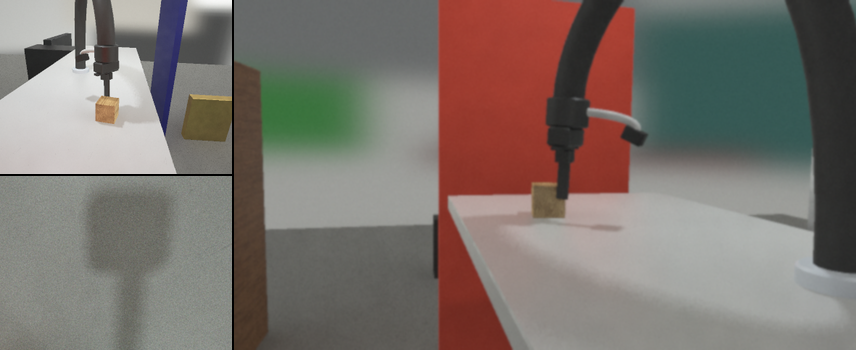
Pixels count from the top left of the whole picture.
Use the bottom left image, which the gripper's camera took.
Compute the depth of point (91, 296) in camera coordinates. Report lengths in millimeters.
153 millimeters.

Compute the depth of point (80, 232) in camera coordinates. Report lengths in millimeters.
138 millimeters.

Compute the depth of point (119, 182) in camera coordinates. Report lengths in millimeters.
132 millimeters.

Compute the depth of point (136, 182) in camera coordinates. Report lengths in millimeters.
132 millimeters.

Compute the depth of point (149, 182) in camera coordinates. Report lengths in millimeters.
133 millimeters.

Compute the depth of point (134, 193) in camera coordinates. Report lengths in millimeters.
134 millimeters.

